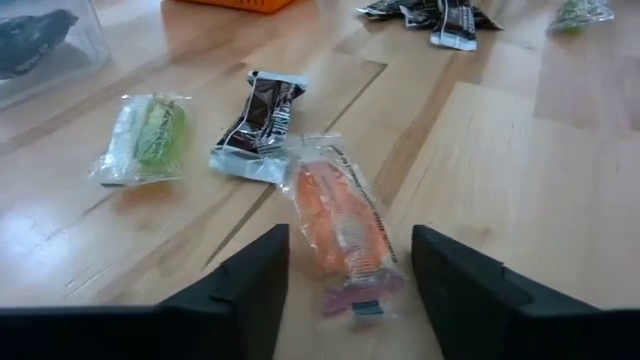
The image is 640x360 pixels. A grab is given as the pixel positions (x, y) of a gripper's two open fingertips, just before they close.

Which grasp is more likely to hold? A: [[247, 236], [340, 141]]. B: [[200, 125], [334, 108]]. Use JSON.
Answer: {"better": "B", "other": "slips"}

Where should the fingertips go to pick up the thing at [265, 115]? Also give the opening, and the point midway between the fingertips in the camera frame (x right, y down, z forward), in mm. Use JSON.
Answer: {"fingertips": [[186, 175], [359, 161]], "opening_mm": 71, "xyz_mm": [-20, -6, 133]}

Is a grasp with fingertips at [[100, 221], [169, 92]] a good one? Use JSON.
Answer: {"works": true}

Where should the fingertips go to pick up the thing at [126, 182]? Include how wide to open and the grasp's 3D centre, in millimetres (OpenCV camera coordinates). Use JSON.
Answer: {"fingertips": [[102, 215], [173, 95]], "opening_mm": 84, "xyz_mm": [-81, -18, 146]}

